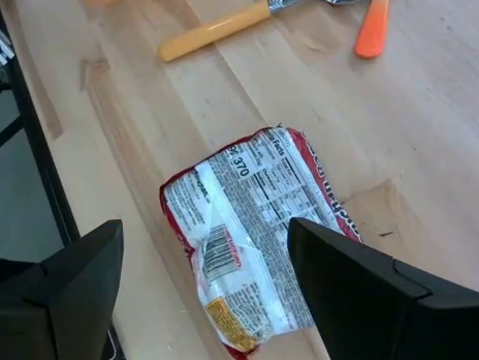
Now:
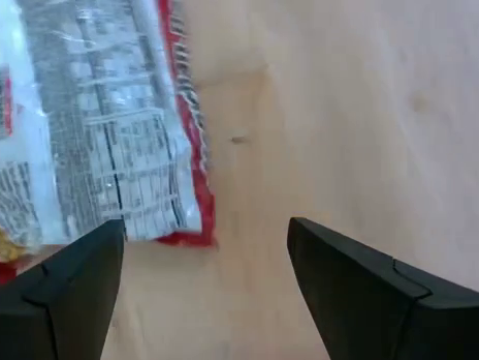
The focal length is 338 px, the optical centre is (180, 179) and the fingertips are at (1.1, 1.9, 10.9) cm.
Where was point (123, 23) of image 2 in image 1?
[288, 180]
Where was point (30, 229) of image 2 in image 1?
[264, 326]
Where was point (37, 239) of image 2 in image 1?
[270, 332]
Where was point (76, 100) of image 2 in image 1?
[274, 236]
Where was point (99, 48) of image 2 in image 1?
[276, 198]
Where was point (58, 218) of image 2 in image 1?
[282, 315]
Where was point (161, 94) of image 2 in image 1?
[325, 219]
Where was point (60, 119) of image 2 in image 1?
[268, 251]
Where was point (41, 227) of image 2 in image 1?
[272, 323]
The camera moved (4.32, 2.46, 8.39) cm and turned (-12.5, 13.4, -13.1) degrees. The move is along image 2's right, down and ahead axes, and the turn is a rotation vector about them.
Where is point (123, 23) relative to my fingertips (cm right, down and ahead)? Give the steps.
In image 1: (288, 180)
Lens distortion: small
With the camera's turn undone = (288, 180) rotated by (12.5, -13.4, 13.1) degrees = (212, 122)
Parallax in y = 122 - 23 = 99 px
Pixels from centre = 122 - 179 = -57 px
Depth = (focal length × move down - pixels from centre × move ahead) / parallax = (338 × 2.46 - (-57) × 8.39) / 99 = (831.48 - (-478.23)) / 99 = 1309.71 / 99 = 13.2 cm
Right of the camera = (x - centre x) × depth / focal length = (123 - 180) × 13.2 / 338 = -2.2 cm
Down from the camera = (y - centre y) × depth / focal length = (23 - 179) × 13.2 / 338 = -6.1 cm
From the fingertips = (right, down, depth) - fingertips = (-2.2, -6.1, 13.2) - (1.1, 1.9, 10.9) = (-3.3, -8.0, 2.3) cm
If I closed now, would that point be between the fingertips? no
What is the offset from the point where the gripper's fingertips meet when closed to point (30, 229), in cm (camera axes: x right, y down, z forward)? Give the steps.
In image 1: (264, 326)
Lens distortion: small
With the camera's turn undone = (264, 326) rotated by (12.5, -13.4, 13.1) degrees = (157, 248)
Parallax in x = 157 - 30 = 127 px
Pixels from centre = 157 - 180 = -23 px
Depth = (focal length × move right - pixels from centre × move ahead) / parallax = (338 × 4.32 - (-23) × 8.39) / 127 = (1460.16 - (-192.97)) / 127 = 1653.13 / 127 = 13.0 cm
Right of the camera = (x - centre x) × depth / focal length = (30 - 180) × 13.0 / 338 = -5.8 cm
Down from the camera = (y - centre y) × depth / focal length = (229 - 179) × 13.0 / 338 = 1.9 cm
From the fingertips = (right, down, depth) - fingertips = (-5.8, 1.9, 13.0) - (1.1, 1.9, 10.9) = (-6.9, 0.0, 2.1) cm
If I closed now, would that point be between the fingertips? no
